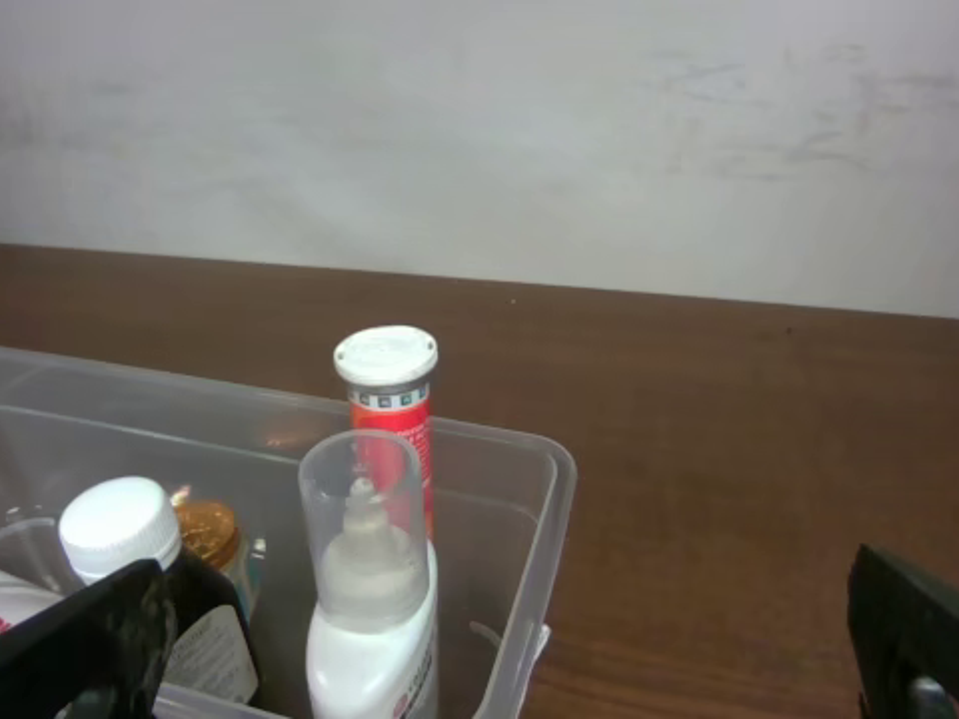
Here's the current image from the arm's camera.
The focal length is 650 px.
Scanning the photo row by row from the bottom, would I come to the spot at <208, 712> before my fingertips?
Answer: yes
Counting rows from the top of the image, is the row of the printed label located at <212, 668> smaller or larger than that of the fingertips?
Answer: larger
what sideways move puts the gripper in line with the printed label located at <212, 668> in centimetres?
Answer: left 9.5
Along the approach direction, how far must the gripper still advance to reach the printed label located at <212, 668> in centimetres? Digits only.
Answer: 8.7
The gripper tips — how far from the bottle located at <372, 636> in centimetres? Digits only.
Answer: 8.8
